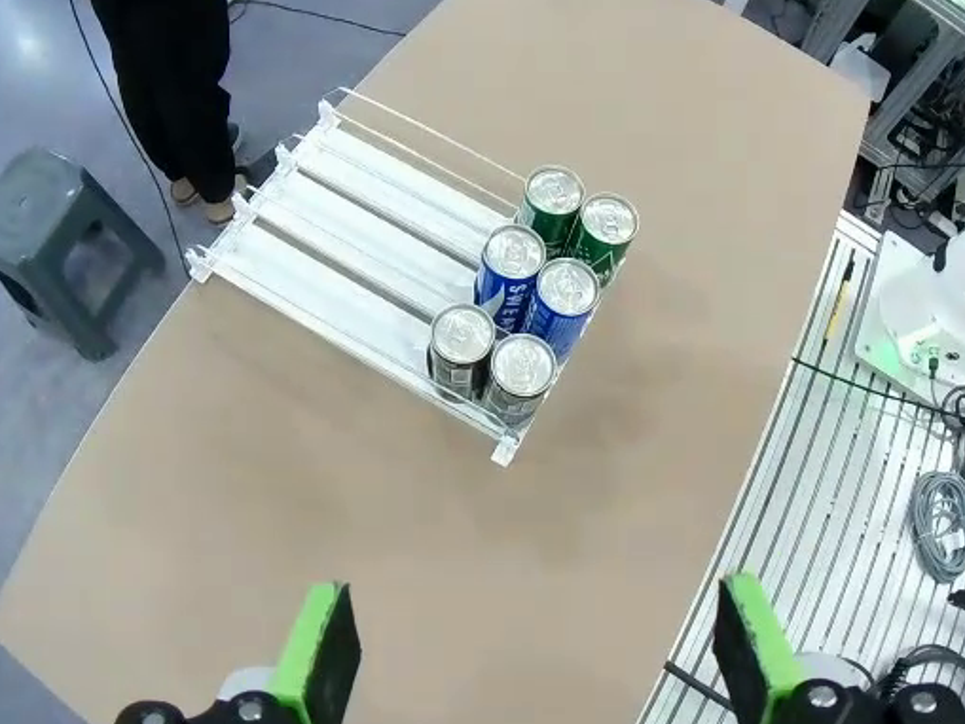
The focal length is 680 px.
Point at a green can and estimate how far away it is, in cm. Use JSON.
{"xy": [607, 226], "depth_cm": 57.3}
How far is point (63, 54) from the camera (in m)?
1.714
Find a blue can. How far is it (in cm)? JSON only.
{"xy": [516, 251], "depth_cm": 55.0}
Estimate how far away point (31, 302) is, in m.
1.317
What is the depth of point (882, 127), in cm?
179.6
